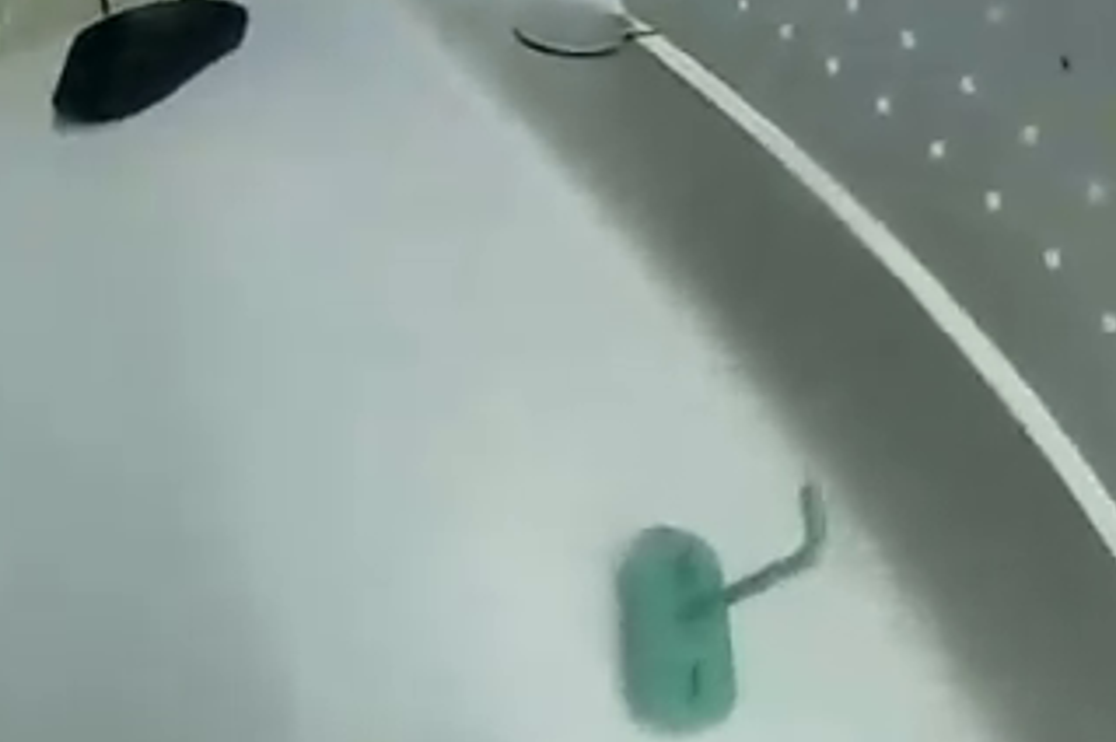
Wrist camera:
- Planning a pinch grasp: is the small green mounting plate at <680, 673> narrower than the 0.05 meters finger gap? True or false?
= True.
